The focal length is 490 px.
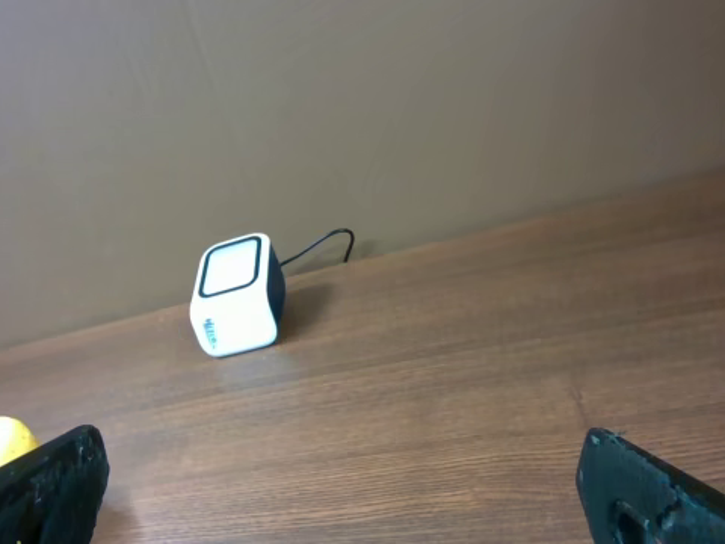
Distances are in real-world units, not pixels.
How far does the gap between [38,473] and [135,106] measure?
0.608 m

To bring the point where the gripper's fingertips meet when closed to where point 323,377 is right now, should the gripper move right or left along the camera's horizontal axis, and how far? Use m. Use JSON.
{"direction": "left", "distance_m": 0.031}

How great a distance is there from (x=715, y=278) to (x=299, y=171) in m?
0.439

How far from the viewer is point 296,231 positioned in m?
0.651

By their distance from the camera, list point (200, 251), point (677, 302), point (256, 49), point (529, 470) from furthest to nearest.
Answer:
point (200, 251) > point (256, 49) > point (677, 302) > point (529, 470)

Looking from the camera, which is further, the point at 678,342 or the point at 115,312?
the point at 115,312

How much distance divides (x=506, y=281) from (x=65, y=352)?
594 millimetres

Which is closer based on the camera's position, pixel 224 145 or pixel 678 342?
pixel 678 342

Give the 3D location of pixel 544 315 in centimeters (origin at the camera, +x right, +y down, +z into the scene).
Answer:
(15.5, 3.7, 42.6)

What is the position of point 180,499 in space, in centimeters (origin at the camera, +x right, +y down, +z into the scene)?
(-13.5, 16.8, 35.6)

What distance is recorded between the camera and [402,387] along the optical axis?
39.7 cm

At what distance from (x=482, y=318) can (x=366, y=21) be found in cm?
34.0

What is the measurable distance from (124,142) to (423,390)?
0.486 metres

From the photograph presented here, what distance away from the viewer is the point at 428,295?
51.2cm

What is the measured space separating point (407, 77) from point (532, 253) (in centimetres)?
23.9

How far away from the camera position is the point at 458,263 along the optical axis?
55.3cm

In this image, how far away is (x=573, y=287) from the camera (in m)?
0.448

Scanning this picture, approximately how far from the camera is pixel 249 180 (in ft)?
2.036

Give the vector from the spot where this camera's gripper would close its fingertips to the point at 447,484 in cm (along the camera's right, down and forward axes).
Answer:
(5.6, 9.6, 20.8)

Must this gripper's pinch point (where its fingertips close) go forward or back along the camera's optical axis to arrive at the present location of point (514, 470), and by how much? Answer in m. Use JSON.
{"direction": "forward", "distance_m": 0.204}

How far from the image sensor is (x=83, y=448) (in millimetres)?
86

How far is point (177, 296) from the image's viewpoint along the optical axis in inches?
27.86

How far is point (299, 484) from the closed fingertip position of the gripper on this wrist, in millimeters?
269

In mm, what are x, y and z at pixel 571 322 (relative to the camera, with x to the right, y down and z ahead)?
(171, 41, 407)

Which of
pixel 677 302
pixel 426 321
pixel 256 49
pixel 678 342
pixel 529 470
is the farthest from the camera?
pixel 256 49

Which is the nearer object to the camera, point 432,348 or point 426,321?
point 432,348

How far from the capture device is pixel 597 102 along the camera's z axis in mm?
556
